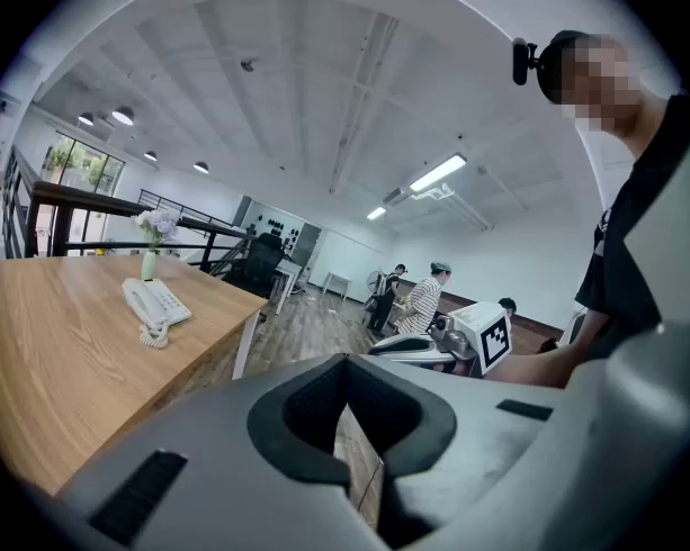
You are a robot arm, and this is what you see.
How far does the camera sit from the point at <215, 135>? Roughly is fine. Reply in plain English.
I'd say 3.5 m.
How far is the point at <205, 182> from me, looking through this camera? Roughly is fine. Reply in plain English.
Close to 4.6 m.
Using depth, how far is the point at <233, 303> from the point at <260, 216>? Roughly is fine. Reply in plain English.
Best guess: 6.0 m.
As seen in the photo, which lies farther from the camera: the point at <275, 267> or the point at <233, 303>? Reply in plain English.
I'd go with the point at <275, 267>.
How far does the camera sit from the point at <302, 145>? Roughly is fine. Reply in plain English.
It's about 3.6 m away.
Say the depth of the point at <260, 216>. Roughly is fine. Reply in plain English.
5.6 m.
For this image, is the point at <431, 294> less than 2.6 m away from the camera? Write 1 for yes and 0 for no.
1
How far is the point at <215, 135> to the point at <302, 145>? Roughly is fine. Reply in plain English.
approx 3.0 m
